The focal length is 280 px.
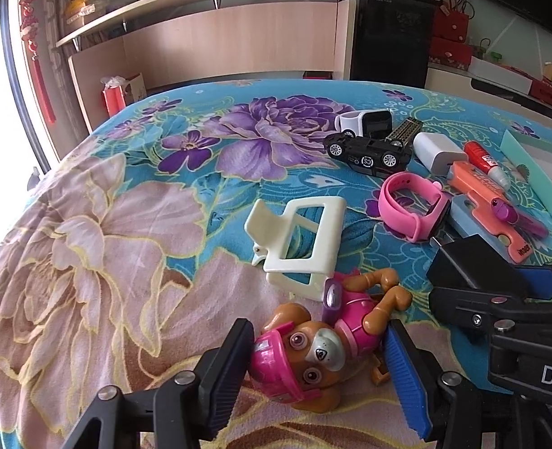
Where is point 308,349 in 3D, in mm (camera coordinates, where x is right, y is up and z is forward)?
(11, -47, 97)

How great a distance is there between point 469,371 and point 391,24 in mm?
1345

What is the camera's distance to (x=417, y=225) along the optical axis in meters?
0.15

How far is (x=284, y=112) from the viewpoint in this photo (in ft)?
1.07

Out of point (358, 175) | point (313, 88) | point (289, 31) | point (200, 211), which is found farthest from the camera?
point (289, 31)

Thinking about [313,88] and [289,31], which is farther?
[289,31]

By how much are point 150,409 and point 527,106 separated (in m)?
1.93

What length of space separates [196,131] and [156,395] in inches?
10.93

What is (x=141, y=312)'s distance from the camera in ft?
0.46

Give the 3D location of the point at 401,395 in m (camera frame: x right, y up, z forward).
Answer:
(0.041, -0.057, 0.073)

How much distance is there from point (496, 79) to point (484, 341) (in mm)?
1661

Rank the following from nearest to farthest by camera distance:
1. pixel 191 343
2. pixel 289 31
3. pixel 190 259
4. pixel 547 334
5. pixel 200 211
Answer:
pixel 547 334 → pixel 191 343 → pixel 190 259 → pixel 200 211 → pixel 289 31

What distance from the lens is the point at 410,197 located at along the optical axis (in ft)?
0.64

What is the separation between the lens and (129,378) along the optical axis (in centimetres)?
11.4

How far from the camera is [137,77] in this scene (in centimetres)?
111.6

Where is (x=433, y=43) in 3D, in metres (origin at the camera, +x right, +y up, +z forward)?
(0.788, 1.013, 1.085)

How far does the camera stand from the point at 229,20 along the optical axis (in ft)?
3.74

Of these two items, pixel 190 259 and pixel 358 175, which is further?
pixel 358 175

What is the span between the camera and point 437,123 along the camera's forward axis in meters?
0.31

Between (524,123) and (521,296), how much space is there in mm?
474

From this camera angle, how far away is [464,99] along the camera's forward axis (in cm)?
38.7

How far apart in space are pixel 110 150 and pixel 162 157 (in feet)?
0.30

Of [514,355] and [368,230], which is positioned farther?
[368,230]
